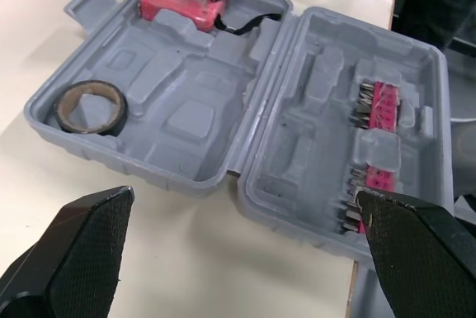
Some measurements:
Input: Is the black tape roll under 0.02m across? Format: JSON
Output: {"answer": false}
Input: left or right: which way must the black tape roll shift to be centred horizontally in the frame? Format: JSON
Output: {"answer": "right"}
